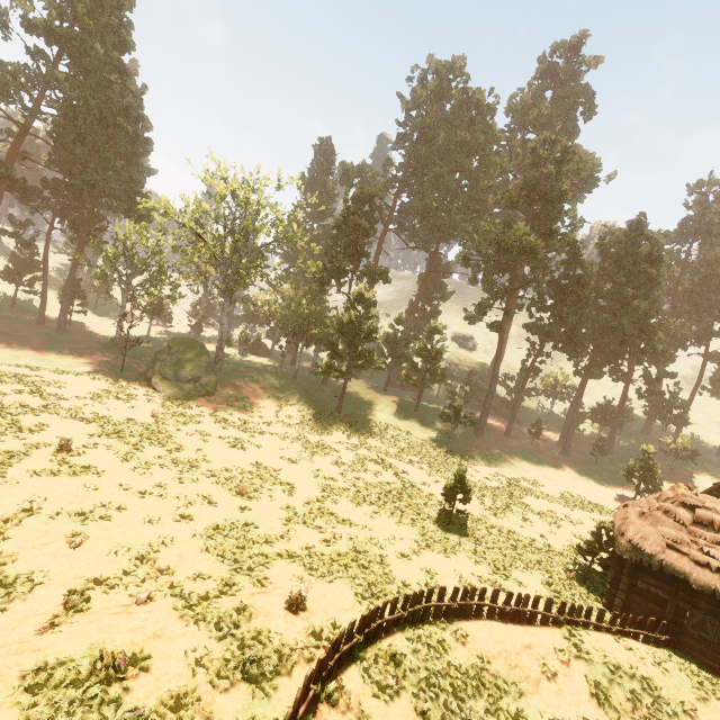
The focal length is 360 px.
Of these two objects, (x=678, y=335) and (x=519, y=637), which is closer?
(x=519, y=637)

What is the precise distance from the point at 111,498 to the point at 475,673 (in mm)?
15670

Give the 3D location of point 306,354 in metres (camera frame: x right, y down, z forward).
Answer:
(-11.23, -1.06, 75.69)

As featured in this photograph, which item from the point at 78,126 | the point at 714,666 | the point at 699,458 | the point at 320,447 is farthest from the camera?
the point at 699,458

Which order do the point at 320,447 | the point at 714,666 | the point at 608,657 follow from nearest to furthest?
the point at 608,657
the point at 714,666
the point at 320,447

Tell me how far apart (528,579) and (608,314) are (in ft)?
117

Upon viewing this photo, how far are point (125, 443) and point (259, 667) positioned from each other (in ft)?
53.8

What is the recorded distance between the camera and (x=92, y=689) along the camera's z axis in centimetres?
702

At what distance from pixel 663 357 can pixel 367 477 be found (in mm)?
44432

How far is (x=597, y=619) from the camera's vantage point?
49.4 feet

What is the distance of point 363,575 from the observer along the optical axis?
578 inches

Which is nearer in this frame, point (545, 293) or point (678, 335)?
point (545, 293)

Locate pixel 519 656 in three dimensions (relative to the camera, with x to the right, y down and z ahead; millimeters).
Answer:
(5890, 10968, 13320)

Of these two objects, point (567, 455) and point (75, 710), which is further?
point (567, 455)

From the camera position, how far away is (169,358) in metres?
35.2

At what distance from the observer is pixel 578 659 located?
13656 millimetres

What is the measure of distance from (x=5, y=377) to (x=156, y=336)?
96.7ft

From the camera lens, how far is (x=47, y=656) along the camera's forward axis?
752cm

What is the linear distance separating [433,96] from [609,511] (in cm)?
6590

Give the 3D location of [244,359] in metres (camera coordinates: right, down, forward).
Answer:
(-15.42, -0.08, 48.12)

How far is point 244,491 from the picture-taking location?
19219 mm

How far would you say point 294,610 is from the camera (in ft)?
37.3

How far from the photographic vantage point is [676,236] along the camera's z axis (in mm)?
59219
